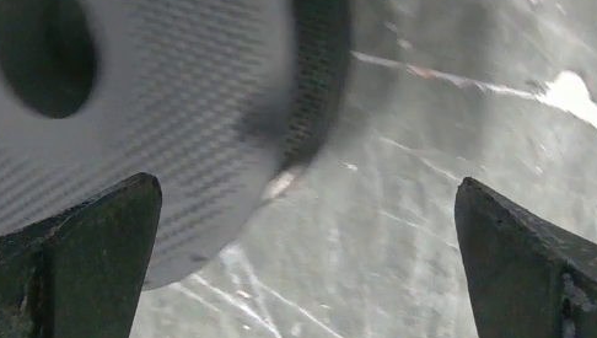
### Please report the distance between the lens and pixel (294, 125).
Roughly 0.170 m

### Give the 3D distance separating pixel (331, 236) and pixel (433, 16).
Roughly 0.111 m

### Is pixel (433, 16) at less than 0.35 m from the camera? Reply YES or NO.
YES

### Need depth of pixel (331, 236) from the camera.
Roughly 0.252 m

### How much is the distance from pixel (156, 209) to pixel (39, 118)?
Roughly 0.084 m

